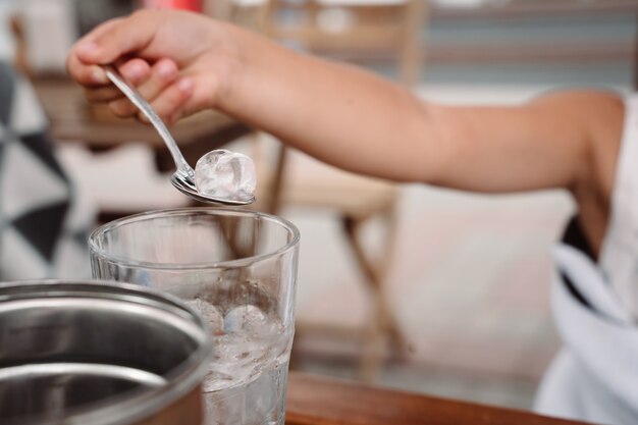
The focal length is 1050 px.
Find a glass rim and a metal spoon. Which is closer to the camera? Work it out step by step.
Glass rim: pixel (191, 211), depth: about 41.1 cm
Metal spoon: pixel (178, 158), depth: about 46.8 cm
Depths: 41.1 < 46.8
Closer to the camera: glass rim
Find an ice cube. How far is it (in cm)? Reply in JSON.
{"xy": [225, 175], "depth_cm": 42.2}
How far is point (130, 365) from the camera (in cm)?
32.6
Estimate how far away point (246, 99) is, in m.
0.56
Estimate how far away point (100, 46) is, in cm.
50.5
